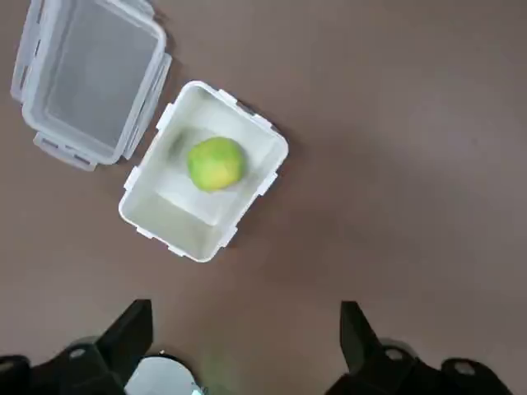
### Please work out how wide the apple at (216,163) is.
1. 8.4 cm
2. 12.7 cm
1.

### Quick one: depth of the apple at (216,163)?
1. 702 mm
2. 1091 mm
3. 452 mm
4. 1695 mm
3.

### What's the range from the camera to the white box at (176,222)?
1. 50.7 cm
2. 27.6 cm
1.

